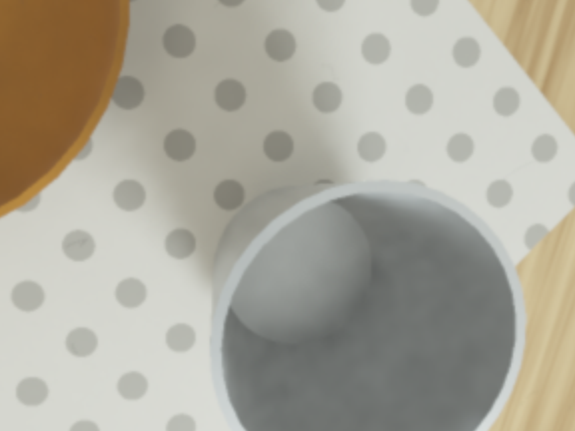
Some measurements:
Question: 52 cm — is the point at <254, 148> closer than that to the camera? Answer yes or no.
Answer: yes

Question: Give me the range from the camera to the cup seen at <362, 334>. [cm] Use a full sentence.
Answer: The cup seen at <362, 334> has a depth from the camera of 32.2 cm.

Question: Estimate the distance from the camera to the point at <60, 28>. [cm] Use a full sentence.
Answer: The picture puts the point at <60, 28> at a depth of 28.8 cm.

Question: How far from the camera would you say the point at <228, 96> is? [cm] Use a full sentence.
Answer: From the lens, the point at <228, 96> is about 31.5 cm away.

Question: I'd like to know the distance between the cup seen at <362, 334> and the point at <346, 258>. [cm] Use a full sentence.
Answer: As the crow flies, the cup seen at <362, 334> to the point at <346, 258> is 3.0 cm.

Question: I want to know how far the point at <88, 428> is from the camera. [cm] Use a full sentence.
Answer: The depth of the point at <88, 428> is 32.4 cm.

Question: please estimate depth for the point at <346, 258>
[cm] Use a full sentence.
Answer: The depth of the point at <346, 258> is 33.1 cm.

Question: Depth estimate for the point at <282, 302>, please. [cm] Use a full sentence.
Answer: The depth of the point at <282, 302> is 32.8 cm.

